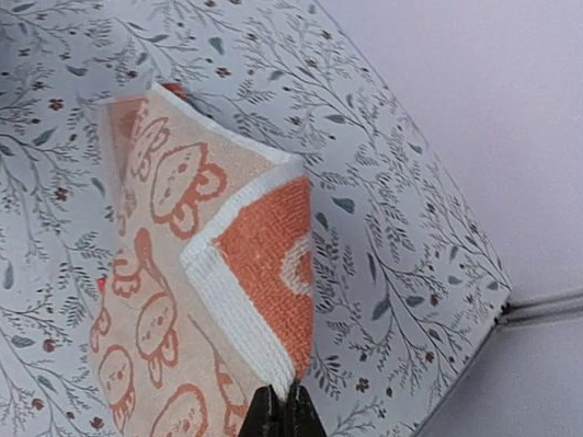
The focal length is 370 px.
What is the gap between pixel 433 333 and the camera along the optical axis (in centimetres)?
43.6

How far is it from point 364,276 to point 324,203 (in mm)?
95

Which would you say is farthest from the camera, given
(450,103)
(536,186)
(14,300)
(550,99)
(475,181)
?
(475,181)

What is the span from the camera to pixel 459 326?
0.457 metres

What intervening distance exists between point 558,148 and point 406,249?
239mm

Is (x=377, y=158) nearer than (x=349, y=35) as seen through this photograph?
Yes

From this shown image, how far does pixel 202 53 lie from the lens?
421 mm

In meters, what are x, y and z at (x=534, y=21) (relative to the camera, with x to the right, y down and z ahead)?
(0.279, -0.221, 0.322)

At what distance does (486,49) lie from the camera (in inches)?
15.35

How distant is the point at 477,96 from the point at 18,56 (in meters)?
0.575

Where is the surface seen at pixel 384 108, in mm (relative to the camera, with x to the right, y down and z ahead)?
(135, -158, 515)

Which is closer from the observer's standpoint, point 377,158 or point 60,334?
point 60,334

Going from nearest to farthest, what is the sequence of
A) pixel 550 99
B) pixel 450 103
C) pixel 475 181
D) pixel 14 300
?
pixel 14 300 < pixel 550 99 < pixel 450 103 < pixel 475 181

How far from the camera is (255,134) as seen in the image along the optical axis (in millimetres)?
417

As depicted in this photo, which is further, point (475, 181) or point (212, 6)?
point (475, 181)

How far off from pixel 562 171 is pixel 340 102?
0.312 meters

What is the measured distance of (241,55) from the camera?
44.3 cm

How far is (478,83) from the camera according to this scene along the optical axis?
0.423m

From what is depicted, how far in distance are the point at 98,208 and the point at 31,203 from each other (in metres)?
0.069

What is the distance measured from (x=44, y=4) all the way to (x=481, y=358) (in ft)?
2.585

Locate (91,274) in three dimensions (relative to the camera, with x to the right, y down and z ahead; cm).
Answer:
(-18.2, 5.2, 30.4)

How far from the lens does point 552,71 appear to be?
33.8 centimetres

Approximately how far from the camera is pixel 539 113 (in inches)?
14.85
